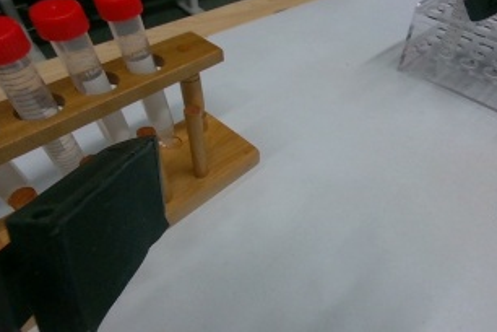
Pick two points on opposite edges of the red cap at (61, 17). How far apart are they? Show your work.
Real size ≈ 2.0 cm
Endpoints: (36, 28), (81, 9)
Apparent size = √((81 − 36)² + (28 − 9)²) = 49 px
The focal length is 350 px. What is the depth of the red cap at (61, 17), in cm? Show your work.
Depth = focal length × real size ÷ apparent size = 350 × 2.0 ÷ 49 = 14.3 cm
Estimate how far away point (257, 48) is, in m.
0.403
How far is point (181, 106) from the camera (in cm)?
31.8
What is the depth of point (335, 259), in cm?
22.0
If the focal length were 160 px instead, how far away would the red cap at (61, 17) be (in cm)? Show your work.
Depth = focal length × real size ÷ apparent size = 160 × 2.0 ÷ 49 = 6.5 cm
